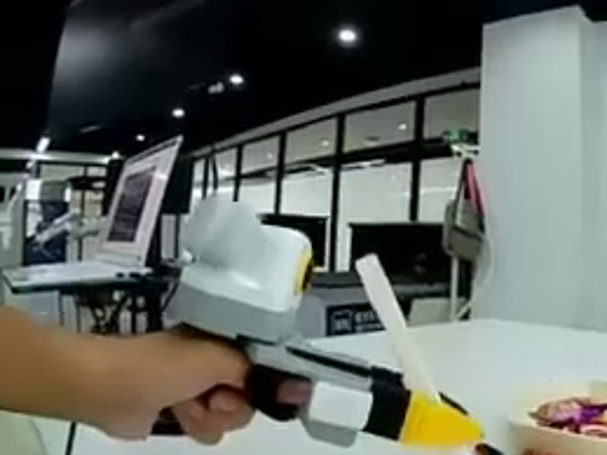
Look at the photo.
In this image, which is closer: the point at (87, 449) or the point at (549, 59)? The point at (87, 449).
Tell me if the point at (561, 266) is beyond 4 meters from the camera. Nope.
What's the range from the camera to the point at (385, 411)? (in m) 0.235 meters.
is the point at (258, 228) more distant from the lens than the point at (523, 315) Nope.
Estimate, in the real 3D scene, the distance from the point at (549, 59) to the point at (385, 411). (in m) 2.885 meters.
